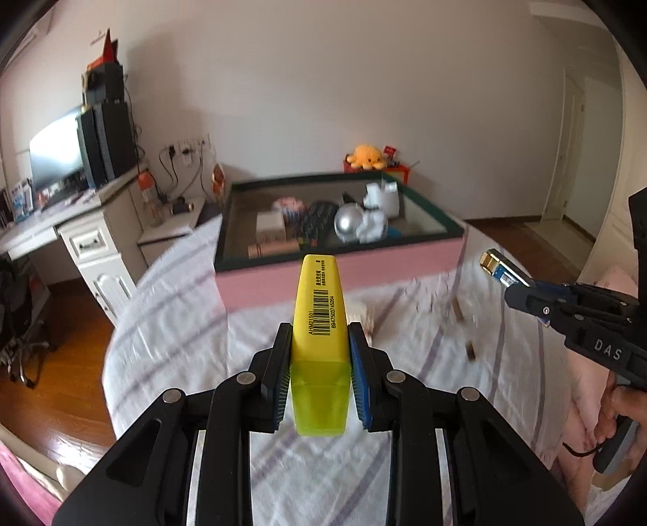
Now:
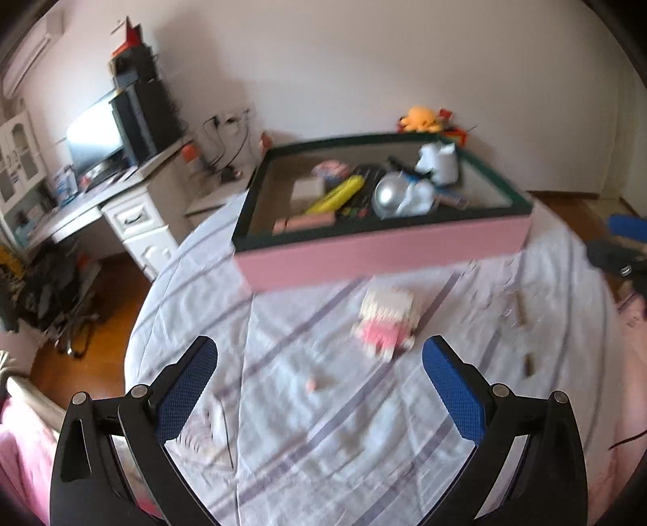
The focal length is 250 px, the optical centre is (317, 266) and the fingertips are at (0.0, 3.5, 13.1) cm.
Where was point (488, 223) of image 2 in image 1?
[428, 246]
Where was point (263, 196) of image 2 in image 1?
[231, 226]
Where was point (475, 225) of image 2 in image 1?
[417, 248]
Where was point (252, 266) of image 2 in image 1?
[229, 285]
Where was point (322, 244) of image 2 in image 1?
[291, 266]
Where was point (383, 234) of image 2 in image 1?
[341, 257]
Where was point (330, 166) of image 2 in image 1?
[287, 202]
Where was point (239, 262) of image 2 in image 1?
[218, 283]
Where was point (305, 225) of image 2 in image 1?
[276, 250]
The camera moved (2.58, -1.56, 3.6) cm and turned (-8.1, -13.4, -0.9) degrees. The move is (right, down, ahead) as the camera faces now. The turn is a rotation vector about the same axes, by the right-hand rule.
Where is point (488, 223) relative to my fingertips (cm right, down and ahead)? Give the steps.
Match in image 1: (428, 246)
Lens distortion: too large to triangulate
Estimated depth ≈ 17.5 cm
Right of the camera ≈ 14.7 cm
Down from the camera ≈ -3.6 cm
Offset = (right, down, depth) - fingertips = (14.7, -3.6, 17.5) - (0.0, 3.5, 13.1) = (14.7, -7.1, 4.4) cm
Between the fingers? no
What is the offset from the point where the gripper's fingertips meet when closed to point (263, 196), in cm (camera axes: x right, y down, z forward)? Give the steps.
Match in image 1: (231, 226)
Lens distortion: too large to triangulate
Estimated depth ≈ 28.1 cm
Right of the camera ≈ -6.3 cm
Down from the camera ≈ -8.1 cm
Offset = (right, down, depth) - fingertips = (-6.3, -8.1, 28.1) - (0.0, 3.5, 13.1) = (-6.3, -11.6, 15.0) cm
Between the fingers? no
